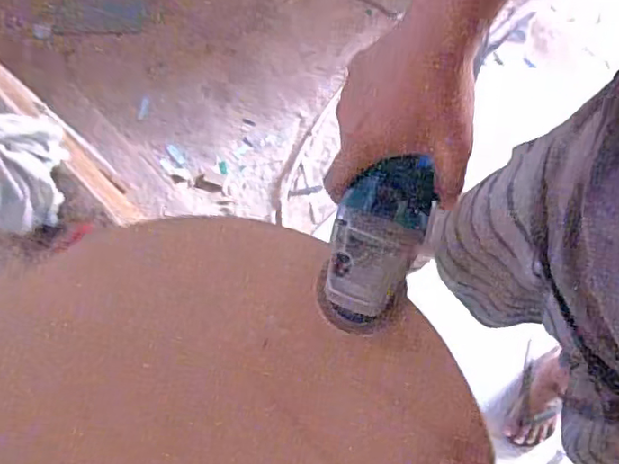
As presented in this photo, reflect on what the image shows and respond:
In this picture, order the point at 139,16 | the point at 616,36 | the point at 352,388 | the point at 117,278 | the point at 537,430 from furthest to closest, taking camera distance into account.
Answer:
the point at 139,16
the point at 616,36
the point at 537,430
the point at 117,278
the point at 352,388

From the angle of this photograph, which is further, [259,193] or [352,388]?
[259,193]

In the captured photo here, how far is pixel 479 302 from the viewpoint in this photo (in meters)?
0.88

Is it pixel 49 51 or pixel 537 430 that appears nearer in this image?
pixel 537 430

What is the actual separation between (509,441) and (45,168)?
104.6cm

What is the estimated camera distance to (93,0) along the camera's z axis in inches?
63.09

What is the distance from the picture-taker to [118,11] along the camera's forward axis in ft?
5.32

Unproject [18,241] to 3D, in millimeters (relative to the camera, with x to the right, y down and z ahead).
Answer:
(-282, 12, 601)

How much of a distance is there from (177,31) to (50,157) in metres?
1.12

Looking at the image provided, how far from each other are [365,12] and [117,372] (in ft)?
4.18

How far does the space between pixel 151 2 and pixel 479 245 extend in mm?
1273

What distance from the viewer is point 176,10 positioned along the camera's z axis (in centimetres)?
164.1

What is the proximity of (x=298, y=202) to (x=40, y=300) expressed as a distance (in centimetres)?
87.6

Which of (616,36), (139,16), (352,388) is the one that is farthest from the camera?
(139,16)

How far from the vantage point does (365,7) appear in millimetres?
1576

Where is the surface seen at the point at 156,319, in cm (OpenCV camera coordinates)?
(-13.9, 8.3, 55.1)

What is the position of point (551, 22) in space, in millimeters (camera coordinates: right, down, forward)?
(584, -496, 1404)

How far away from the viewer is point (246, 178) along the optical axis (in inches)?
57.24

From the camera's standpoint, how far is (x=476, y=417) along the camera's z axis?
18.54 inches

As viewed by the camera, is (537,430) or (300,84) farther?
(300,84)

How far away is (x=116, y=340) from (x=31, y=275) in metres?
0.11

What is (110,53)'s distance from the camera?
61.66 inches

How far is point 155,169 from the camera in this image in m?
1.45
